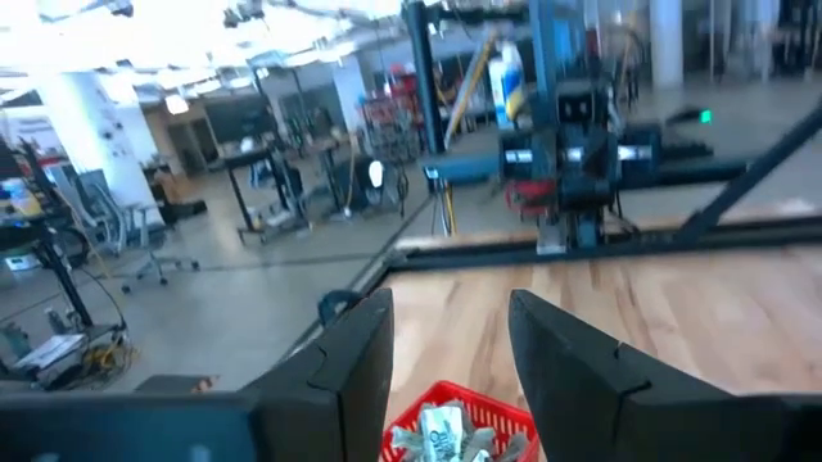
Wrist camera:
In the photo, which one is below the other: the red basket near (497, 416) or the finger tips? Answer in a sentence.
In the photo, the red basket near (497, 416) is below the finger tips.
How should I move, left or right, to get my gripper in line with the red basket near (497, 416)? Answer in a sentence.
The lateral correction needed for the red basket near (497, 416) is to the right.
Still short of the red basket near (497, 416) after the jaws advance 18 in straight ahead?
no
